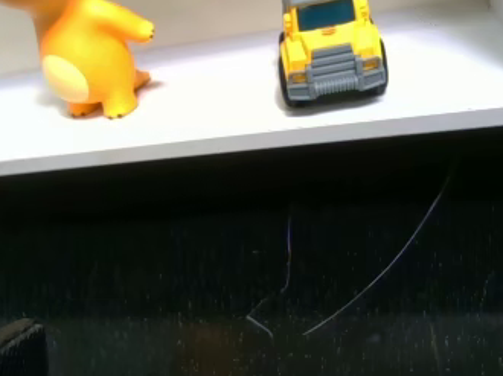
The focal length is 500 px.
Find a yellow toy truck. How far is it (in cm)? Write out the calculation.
Location: (331, 44)
Edges: (281, 37), (372, 24)
Span in the image = √((372 - 281)² + (37 - 24)²) = 92 px
Actual span ≈ 5.2 cm
Depth = focal length · actual span / span in the image = 500 · 5.2 / 92 = 28.3 cm
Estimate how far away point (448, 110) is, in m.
0.273
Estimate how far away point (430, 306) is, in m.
0.279
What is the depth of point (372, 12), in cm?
43.4
